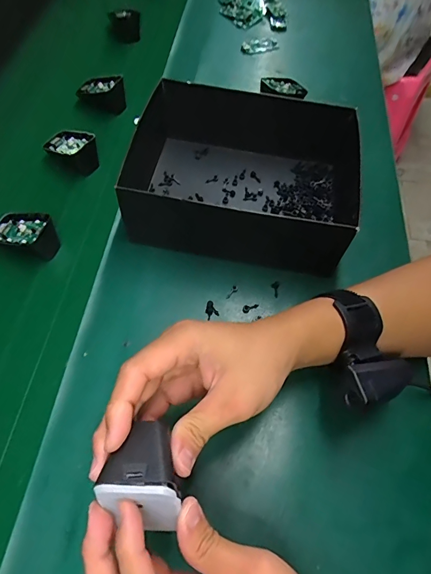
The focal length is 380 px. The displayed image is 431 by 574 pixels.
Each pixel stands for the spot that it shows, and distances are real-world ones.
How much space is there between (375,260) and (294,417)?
0.21 metres

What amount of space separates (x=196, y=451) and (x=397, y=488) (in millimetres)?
199

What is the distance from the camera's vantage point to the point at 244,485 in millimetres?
318

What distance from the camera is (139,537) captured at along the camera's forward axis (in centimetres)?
19.4

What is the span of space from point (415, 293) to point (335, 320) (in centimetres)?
8.3

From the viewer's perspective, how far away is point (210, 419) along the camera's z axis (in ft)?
0.79

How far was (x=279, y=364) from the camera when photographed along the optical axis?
265 mm

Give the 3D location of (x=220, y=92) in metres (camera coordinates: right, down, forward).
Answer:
(0.006, -0.230, 0.451)

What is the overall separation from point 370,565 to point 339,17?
0.91 meters

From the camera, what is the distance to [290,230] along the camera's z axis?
0.36 metres

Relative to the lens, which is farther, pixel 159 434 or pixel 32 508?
pixel 32 508

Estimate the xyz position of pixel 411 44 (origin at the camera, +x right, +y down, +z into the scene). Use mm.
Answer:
(575, -713, 1121)

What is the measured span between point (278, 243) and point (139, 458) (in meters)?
0.25

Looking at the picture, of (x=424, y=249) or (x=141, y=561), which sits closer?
(x=141, y=561)

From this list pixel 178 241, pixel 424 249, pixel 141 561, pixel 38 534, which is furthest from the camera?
pixel 424 249

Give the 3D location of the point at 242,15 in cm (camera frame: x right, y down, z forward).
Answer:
(5.1, -51.1, 71.9)

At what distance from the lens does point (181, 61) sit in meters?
0.62

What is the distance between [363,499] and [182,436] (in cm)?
18.8

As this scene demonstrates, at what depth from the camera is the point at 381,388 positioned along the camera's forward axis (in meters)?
0.28

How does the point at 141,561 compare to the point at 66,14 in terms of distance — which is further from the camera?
the point at 66,14

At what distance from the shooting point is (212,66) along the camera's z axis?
25.26 inches

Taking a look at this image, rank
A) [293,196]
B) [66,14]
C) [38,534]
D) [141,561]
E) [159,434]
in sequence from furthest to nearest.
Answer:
1. [66,14]
2. [293,196]
3. [38,534]
4. [159,434]
5. [141,561]

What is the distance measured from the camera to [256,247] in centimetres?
39.8
